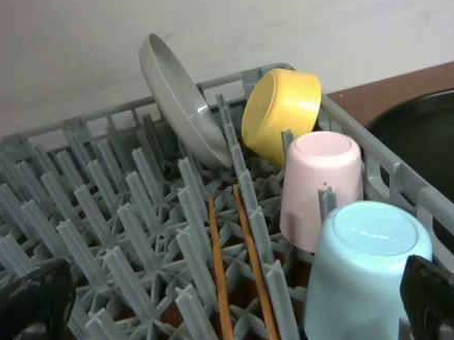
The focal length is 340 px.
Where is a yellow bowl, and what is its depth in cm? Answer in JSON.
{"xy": [284, 99], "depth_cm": 35.4}
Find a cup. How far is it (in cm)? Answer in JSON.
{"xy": [324, 165], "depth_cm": 25.3}
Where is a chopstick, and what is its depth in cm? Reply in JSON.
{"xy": [222, 289], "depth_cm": 27.4}
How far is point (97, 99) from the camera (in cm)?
58.7
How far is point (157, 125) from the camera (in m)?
0.50
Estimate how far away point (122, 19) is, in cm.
53.2
